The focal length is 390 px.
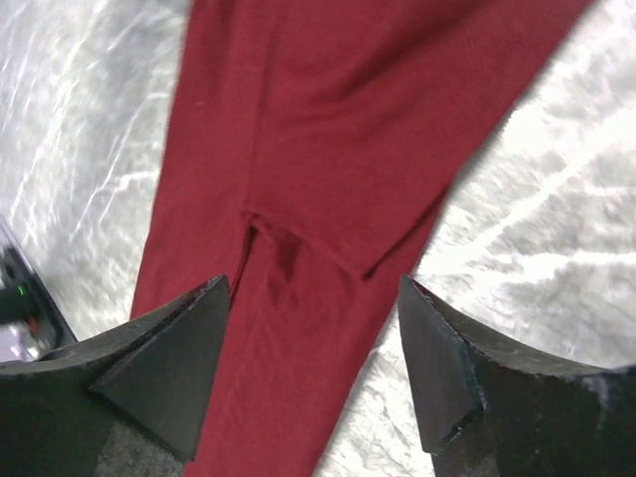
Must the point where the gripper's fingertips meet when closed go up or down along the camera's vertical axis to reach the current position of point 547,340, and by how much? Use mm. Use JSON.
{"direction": "down", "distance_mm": 33}

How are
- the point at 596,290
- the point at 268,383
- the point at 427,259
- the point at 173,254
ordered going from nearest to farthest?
1. the point at 596,290
2. the point at 427,259
3. the point at 268,383
4. the point at 173,254

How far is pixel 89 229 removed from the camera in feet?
1.504

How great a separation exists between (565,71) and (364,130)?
0.101 metres

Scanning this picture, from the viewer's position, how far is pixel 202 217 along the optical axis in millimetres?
322

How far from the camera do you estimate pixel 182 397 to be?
101 millimetres

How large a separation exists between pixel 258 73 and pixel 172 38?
0.119 m

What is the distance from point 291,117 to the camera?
0.837ft

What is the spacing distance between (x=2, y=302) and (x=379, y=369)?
0.574 m

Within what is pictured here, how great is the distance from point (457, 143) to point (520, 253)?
64 mm

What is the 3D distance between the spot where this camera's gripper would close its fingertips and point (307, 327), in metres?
0.131

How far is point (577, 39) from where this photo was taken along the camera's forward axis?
0.170 metres

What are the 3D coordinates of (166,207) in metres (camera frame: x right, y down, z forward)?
(-0.142, -0.026, 0.346)

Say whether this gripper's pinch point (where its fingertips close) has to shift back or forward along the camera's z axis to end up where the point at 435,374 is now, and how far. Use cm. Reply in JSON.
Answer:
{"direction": "back", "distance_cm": 5.3}

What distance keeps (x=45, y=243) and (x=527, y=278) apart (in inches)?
23.90

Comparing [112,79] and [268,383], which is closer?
[268,383]

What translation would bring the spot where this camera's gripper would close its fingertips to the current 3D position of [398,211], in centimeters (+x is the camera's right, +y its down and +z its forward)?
(4.6, -3.3, 6.9)

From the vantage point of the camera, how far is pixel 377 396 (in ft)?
0.831

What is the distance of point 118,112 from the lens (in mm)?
391

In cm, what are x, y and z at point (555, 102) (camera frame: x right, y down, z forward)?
(10.6, -6.2, 17.8)

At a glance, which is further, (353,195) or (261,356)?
(261,356)

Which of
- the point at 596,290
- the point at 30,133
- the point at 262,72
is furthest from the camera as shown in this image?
the point at 30,133

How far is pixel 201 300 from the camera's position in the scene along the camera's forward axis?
0.116 meters

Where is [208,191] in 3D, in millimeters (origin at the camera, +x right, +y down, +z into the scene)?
(-94, -36, 313)

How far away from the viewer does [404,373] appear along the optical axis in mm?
239

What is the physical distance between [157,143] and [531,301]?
1.079 feet

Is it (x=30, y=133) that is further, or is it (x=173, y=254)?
(x=30, y=133)
